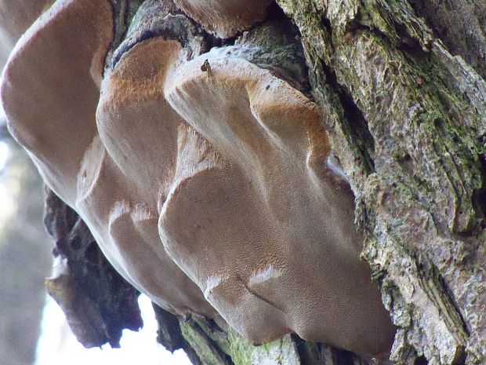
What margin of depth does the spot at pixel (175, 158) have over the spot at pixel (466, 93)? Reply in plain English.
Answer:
By about 7.5 centimeters.
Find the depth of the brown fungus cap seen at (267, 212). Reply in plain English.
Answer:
It's 41.9 centimeters away.
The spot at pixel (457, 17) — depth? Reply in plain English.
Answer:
About 40.5 centimeters from the camera.
